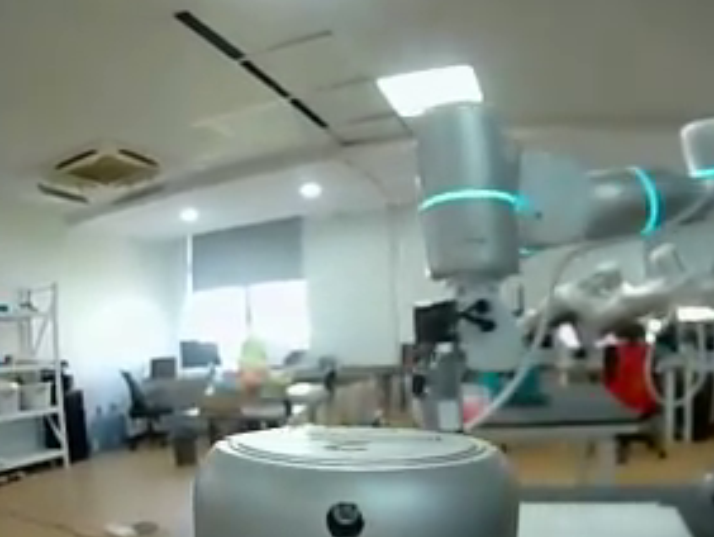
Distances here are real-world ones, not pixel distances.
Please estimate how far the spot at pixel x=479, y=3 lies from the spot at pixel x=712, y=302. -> Approximately 176.4 centimetres
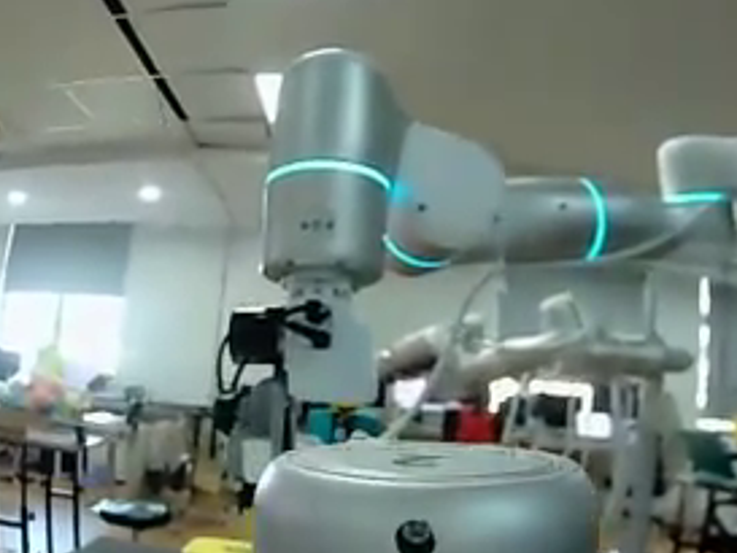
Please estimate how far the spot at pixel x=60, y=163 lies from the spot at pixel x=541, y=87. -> Approximately 335.1 centimetres
